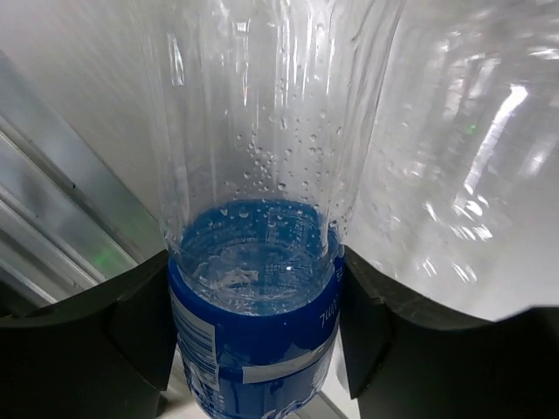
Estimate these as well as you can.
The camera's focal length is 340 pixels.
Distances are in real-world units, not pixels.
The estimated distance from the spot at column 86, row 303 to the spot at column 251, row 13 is five inches.
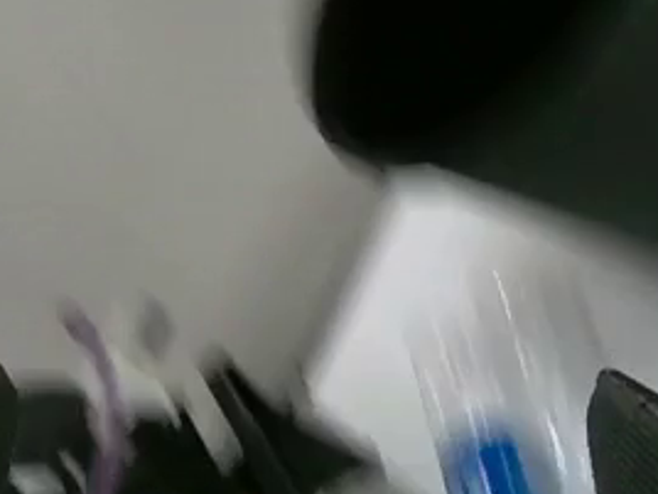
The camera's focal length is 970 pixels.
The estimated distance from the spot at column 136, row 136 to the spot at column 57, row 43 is four inches.
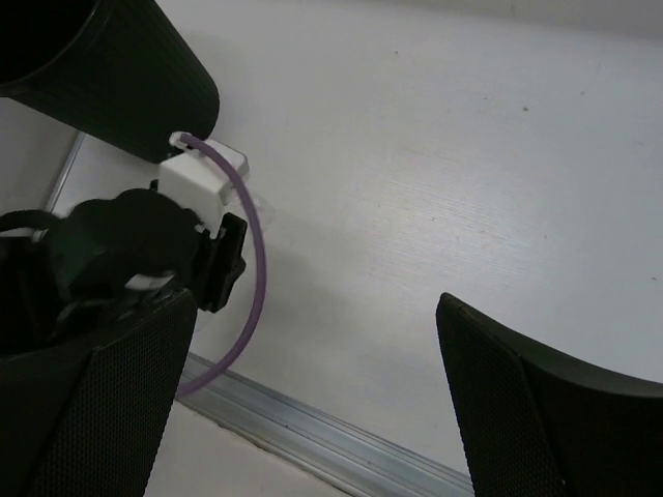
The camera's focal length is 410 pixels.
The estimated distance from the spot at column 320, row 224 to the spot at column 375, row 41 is twelve inches.
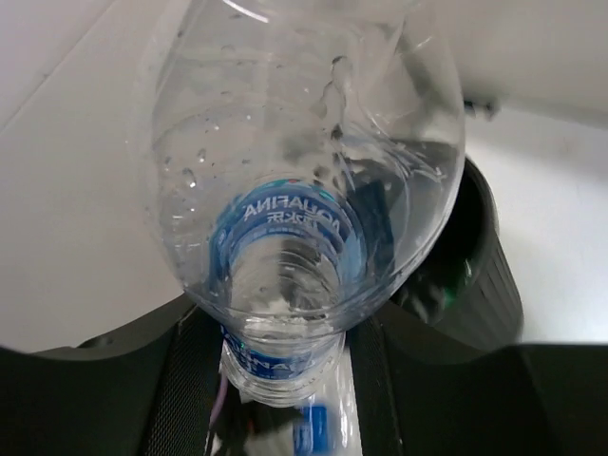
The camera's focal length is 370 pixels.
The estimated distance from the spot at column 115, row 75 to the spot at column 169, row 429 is twenty-two inches.
